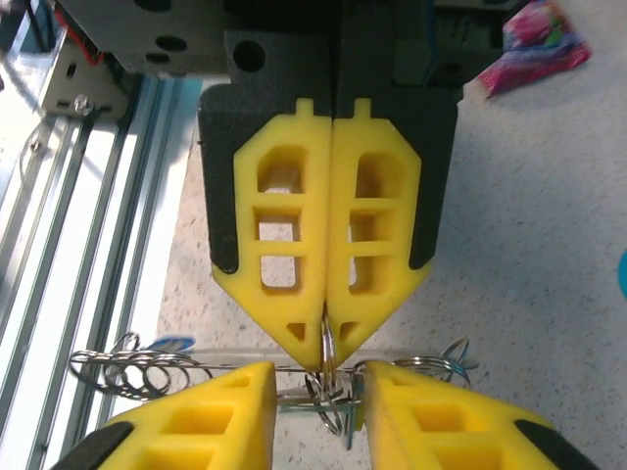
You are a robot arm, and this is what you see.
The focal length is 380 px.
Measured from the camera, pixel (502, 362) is 30.0 centimetres away.
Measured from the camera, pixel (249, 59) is 7.6 centimetres away.
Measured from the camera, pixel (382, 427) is 7.2 centimetres away.
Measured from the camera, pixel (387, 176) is 8.7 centimetres away.
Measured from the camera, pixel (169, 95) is 35.3 centimetres away.
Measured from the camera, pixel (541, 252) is 33.4 centimetres away.
